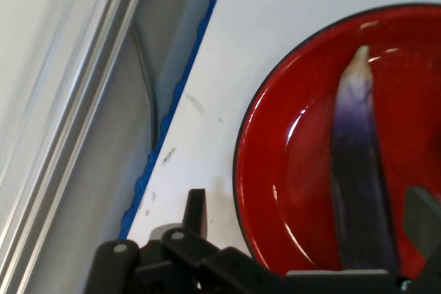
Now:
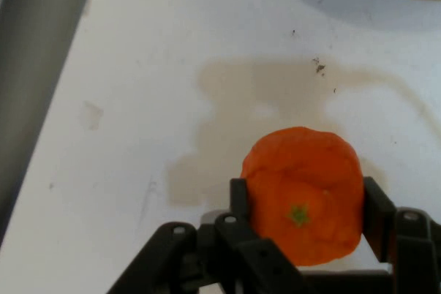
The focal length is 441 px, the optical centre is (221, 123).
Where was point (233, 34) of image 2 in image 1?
out of view
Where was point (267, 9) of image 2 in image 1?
out of view
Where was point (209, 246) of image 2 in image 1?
moved
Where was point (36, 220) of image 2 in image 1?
out of view
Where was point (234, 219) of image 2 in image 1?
on the gripper
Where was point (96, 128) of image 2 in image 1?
out of view
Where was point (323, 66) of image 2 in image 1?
out of view
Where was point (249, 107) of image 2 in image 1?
out of view
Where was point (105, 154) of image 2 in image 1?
out of view
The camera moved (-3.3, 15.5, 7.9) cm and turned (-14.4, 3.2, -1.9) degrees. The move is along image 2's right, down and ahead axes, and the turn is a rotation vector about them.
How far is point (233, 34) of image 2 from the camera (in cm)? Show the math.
In image 1: out of view, so can't triangulate
Estimated depth ≈ 32.3 cm
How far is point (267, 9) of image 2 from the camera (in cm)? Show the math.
In image 1: out of view, so can't triangulate
Estimated depth ≈ 31.5 cm
